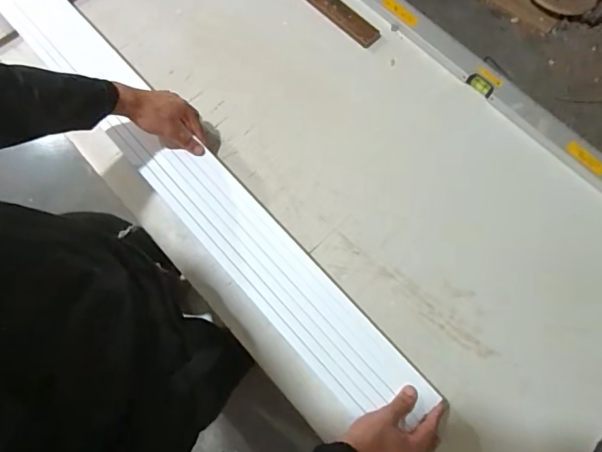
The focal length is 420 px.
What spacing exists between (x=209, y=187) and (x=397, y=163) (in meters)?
0.343

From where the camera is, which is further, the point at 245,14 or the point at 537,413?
the point at 245,14

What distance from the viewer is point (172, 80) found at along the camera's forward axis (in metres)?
0.784

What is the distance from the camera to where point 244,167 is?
29.47 inches

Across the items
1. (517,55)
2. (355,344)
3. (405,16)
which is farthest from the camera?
(517,55)

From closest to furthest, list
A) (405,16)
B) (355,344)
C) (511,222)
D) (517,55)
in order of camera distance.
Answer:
(355,344) < (511,222) < (405,16) < (517,55)

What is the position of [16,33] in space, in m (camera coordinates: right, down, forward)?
(-0.551, -0.373, 0.788)

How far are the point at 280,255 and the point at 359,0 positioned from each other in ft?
1.794

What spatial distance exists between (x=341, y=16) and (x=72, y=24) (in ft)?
1.721

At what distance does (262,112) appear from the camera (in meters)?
0.780

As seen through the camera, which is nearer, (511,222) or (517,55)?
(511,222)

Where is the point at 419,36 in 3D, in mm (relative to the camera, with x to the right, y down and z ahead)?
(237, -377, 811)

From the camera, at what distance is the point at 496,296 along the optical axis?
0.705 meters

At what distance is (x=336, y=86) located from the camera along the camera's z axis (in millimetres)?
804

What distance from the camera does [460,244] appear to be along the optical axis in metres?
0.730

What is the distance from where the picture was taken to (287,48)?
0.819 m

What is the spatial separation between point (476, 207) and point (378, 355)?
31.9cm

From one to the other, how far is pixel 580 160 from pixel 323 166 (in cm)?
45.5

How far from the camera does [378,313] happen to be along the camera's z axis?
695 millimetres

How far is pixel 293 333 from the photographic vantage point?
2.110 ft

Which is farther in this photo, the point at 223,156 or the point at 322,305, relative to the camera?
the point at 223,156

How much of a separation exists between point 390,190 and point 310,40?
347mm

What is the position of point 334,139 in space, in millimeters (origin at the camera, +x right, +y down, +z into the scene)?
(64, -163, 779)
